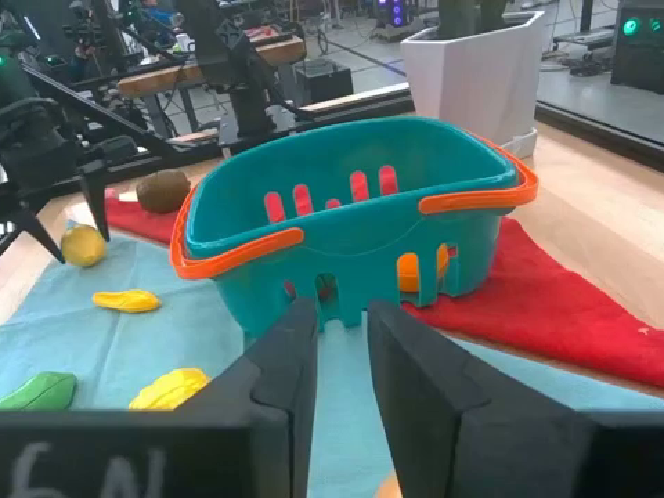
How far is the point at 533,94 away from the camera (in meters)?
0.48

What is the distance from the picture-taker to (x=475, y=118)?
471 millimetres

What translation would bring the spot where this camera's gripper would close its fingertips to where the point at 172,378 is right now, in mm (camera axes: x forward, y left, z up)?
(138, 95, -57)

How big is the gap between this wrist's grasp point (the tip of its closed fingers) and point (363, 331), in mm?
210

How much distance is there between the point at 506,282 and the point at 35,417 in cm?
33.5

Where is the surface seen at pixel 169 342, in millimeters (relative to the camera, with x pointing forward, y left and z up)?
(341, 128, -73)

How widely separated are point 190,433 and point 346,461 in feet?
0.74

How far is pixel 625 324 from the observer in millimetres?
279

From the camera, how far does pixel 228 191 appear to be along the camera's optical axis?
1.248 feet

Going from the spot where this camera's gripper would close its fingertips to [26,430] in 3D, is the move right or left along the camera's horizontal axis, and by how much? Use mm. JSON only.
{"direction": "left", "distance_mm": 27}

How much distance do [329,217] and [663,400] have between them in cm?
19.7

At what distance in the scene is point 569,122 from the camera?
1.791 ft

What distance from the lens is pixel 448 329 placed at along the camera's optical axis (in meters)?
0.31

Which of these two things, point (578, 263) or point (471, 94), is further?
point (471, 94)

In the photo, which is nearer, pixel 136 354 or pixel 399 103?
pixel 136 354

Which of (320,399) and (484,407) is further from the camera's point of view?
(320,399)

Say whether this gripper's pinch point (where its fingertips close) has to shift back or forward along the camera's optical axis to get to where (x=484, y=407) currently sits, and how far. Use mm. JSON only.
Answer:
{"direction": "back", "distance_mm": 52}

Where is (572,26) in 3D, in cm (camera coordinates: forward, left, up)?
(349.5, -185.0, 171.9)

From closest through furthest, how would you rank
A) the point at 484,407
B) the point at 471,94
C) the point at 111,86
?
the point at 484,407 < the point at 471,94 < the point at 111,86

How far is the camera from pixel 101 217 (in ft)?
1.52

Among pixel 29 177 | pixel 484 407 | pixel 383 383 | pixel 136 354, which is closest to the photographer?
pixel 484 407

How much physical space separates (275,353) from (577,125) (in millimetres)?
573

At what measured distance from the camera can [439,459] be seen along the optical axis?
6.4cm

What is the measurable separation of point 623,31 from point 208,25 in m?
3.08

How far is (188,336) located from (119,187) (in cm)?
42.9

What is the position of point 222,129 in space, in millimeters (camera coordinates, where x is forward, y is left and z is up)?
(699, 177, 192)

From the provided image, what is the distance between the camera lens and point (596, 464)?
3.6cm
